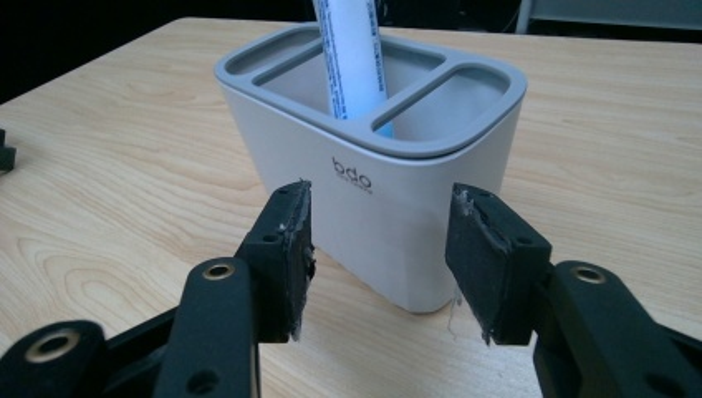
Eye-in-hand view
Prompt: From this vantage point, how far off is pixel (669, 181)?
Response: The camera is 9 in from pixel (669, 181).

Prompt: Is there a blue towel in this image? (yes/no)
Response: no

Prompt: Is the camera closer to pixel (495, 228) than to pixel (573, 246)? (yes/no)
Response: yes

